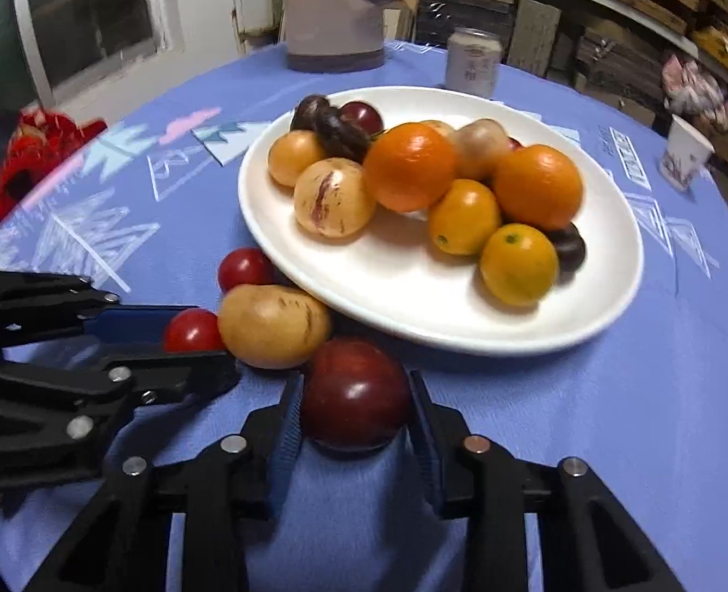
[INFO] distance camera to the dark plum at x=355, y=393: 10.2 centimeters.
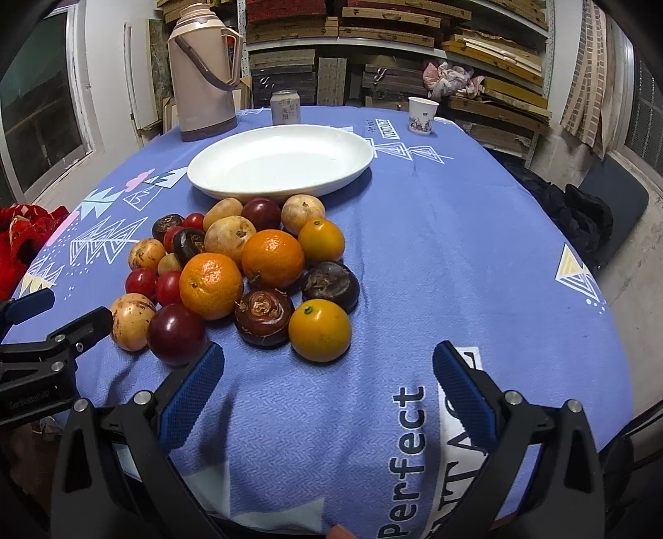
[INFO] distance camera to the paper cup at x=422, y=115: 47.0 centimeters.
